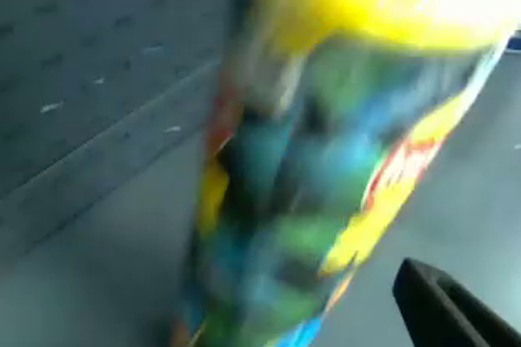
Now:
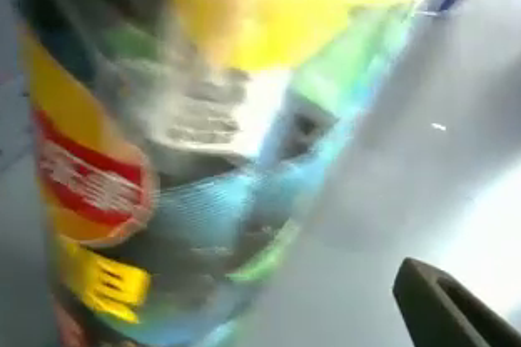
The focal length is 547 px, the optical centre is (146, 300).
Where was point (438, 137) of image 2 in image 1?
[519, 157]
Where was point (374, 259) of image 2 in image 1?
[461, 253]
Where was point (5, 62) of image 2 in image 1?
[160, 80]
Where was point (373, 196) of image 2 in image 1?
[459, 202]
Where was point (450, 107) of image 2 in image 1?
out of view
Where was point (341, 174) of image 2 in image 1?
[431, 183]
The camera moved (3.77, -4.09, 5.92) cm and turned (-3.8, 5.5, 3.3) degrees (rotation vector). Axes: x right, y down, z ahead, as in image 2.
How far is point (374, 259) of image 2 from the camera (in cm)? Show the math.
Same point in image 1: (461, 253)
Lens distortion: small
Corrected for the turn = (461, 253) rotated by (3.8, -5.5, -3.3) degrees = (393, 203)
Parallax in y = 203 - 259 = -56 px
Pixels from centre = 203 - 300 = -97 px
Depth = (focal length × move down - pixels from centre × move ahead) / parallax = (547 × (-4.09) - (-97) × 5.92) / (-56) = (-2237.23 - (-574.24)) / (-56) = -1662.99 / (-56) = 29.7 cm
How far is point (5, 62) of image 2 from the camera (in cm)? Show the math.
Same point in image 1: (160, 80)
Lens distortion: small
Corrected for the turn = (160, 80) rotated by (3.8, -5.5, -3.3) degrees = (93, 37)
Parallax in x = 93 - 5 = 88 px
Pixels from centre = 93 - 146 = -53 px
Depth = (focal length × move right - pixels from centre × move ahead) / parallax = (547 × 3.77 - (-53) × 5.92) / 88 = (2062.19 - (-313.76)) / 88 = 2375.95 / 88 = 27.0 cm
